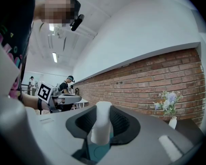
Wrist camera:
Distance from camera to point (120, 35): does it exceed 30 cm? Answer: Yes
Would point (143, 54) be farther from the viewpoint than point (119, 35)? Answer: No
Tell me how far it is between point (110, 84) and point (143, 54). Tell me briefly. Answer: About 61.8 cm.
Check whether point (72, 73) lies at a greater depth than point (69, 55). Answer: Yes
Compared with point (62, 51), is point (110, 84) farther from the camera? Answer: No
